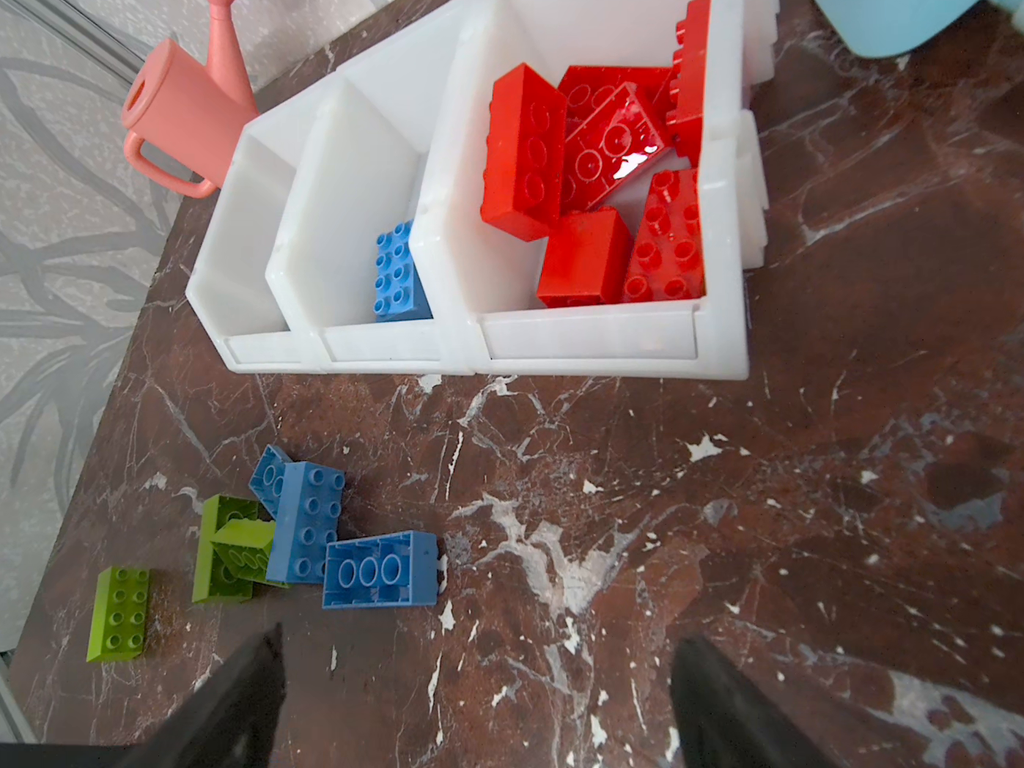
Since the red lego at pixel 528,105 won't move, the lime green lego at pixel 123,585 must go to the right in the image to meet it.
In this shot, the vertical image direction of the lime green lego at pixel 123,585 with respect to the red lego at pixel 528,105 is down.
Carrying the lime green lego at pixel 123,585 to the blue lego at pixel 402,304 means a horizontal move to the right in the frame.
